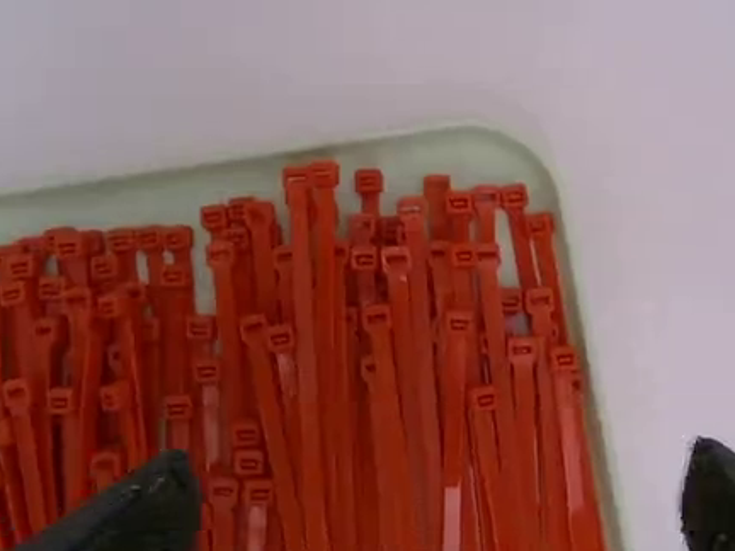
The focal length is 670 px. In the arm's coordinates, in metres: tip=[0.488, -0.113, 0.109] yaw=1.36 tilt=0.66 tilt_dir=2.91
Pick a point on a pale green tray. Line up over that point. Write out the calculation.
Pale green tray: at (441, 140)
Where the gripper would land: (437, 421)
Gap right in the picture ≈ 0.002 m
Gap up in the picture ≈ 0.095 m
Picture right, in the arm's axes = (cos(yaw), sin(yaw)) = (cos(1.36), sin(1.36)) = (0.209, 0.978)
Picture up, in the arm's axes = (-sin(yaw), cos(yaw)) = (-0.978, 0.209)
Move = gap right · picture right + gap up · picture up = 0.002 · (0.209, 0.978) + 0.095 · (-0.978, 0.209) = (-0.092, 0.022) m
New position = tip + move = (0.488, -0.113) + (-0.092, 0.022) = (0.396, -0.091) m
Distance to move = √((-0.092)² + 0.022²) = 0.095 m
Lined up already (within 0.02 m)? 0.095 ≥ 0.02, so no
